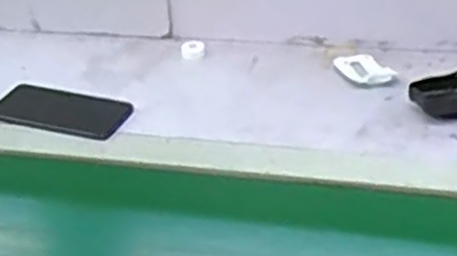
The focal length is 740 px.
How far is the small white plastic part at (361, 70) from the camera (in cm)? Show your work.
Opposite edges: (338, 74), (394, 70)
Physical size ≈ 6.8 cm
Size in the image = √((394 - 338)² + (74 - 70)²) = 56 px
Distance from the camera = focal length × physical size / size in the image = 740 × 6.8 / 56 = 89.9 cm
